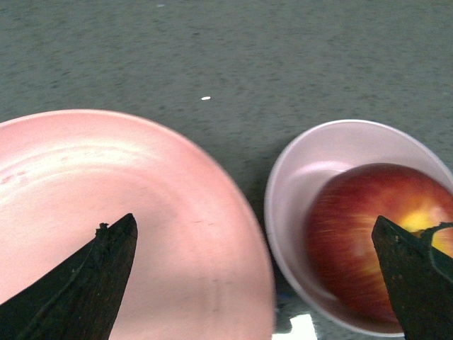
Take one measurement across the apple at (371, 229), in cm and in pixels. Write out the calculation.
Physical size: about 7.5 cm
Edge pixels: (336, 296), (406, 167)
Size in the image = sqrt((406 - 336)^2 + (296 - 167)^2) = 147 px
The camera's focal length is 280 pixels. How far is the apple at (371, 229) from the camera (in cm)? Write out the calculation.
Depth = focal length * physical size / size in the image = 280 * 7.5 / 147 = 14.3 cm
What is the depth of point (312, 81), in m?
0.246
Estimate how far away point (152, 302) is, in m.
0.166
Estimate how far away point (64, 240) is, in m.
0.171
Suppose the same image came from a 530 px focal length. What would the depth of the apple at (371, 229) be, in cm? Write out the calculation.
Depth = focal length * physical size / size in the image = 530 * 7.5 / 147 = 27.0 cm
